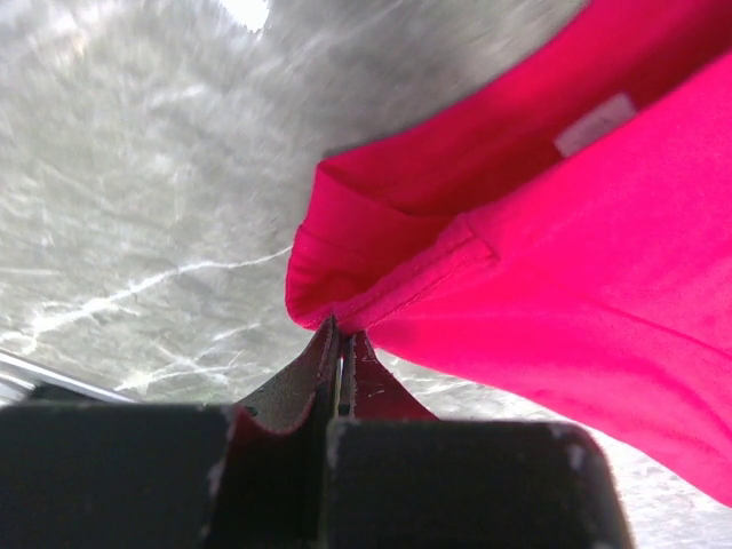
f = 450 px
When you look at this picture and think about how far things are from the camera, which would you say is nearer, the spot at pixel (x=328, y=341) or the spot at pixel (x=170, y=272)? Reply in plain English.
Depth-wise, of the spot at pixel (x=328, y=341) and the spot at pixel (x=170, y=272), the nearer is the spot at pixel (x=328, y=341).
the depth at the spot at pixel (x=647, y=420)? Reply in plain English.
From where the picture was taken, the spot at pixel (x=647, y=420) is about 241 mm away.
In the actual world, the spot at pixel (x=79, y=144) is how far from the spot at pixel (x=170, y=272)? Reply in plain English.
The distance separating the spot at pixel (x=79, y=144) and the spot at pixel (x=170, y=272) is roughly 61 mm.
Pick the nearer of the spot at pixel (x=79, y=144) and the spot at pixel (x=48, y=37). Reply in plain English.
Between the spot at pixel (x=79, y=144) and the spot at pixel (x=48, y=37), the one more in the foreground is the spot at pixel (x=48, y=37).
